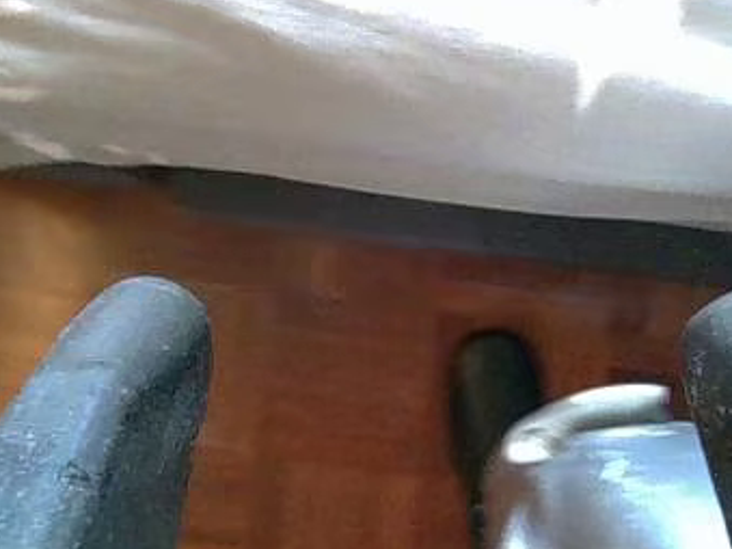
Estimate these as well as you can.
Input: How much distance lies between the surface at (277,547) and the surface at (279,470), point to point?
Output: 6.5 cm
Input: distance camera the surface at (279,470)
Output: 69.8 cm
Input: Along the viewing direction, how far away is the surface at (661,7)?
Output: 21.4 cm
